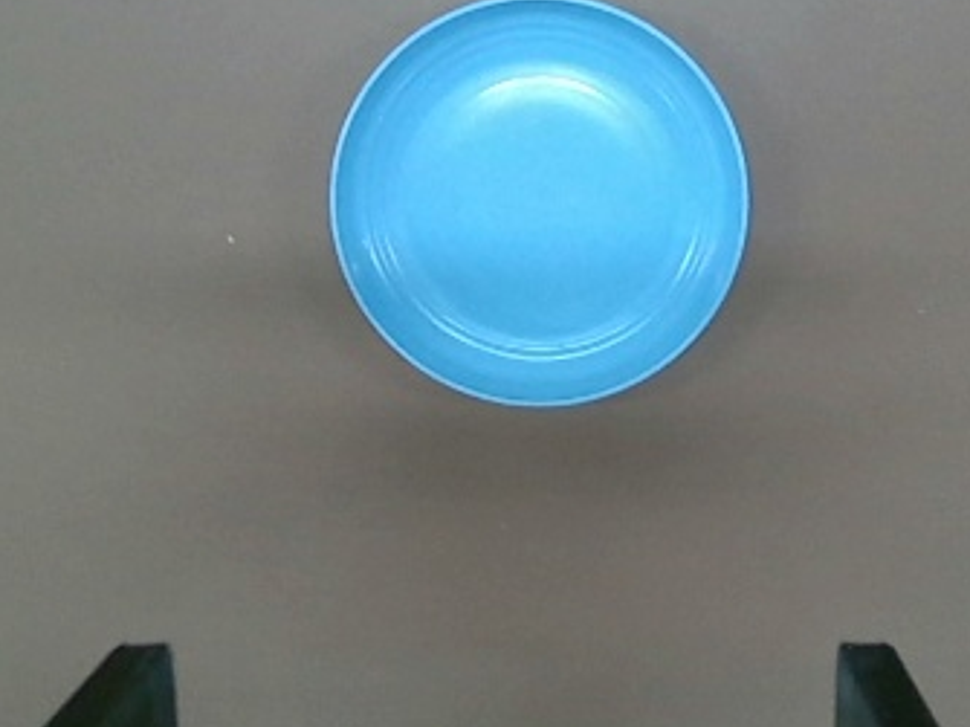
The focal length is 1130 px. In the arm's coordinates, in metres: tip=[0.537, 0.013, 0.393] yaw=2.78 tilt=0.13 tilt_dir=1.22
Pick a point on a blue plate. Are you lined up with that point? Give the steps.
Blue plate: pixel (540, 201)
Going straight down, the gripper lands at: (556, 197)
Gap right in the picture: about -0.008 m
Gap up in the picture: about -0.001 m
Picture right, in the arm's axes = (cos(yaw), sin(yaw)) = (cos(2.78), sin(2.78)) = (-0.935, 0.354)
Picture up, in the arm's axes = (-sin(yaw), cos(yaw)) = (-0.354, -0.935)
Move = gap right * picture right + gap up * picture up = -0.008 * (-0.935, 0.354) + (-0.001) * (-0.354, -0.935) = (0.008, -0.002) m
Goal = tip + move = (0.537, 0.013) + (0.008, -0.002) = (0.545, 0.011) m
Distance to move = sqrt(0.008^2 + (-0.002)^2) = 0.008 m
Lined up (within 0.02 m)? 0.008 < 0.02, so yes
